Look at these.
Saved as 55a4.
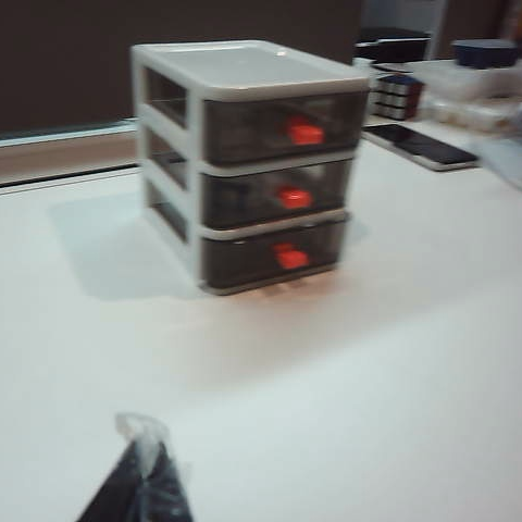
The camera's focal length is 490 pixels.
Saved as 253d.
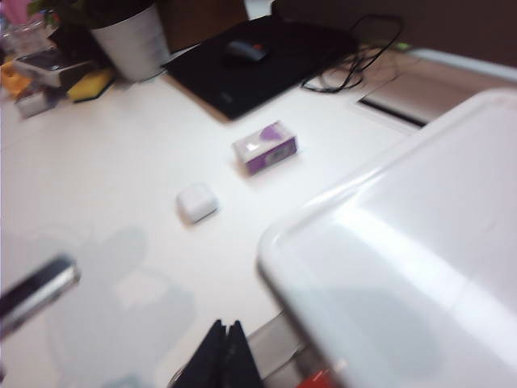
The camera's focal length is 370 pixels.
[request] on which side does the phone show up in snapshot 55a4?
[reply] Right.
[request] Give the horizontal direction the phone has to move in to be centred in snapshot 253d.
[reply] Right.
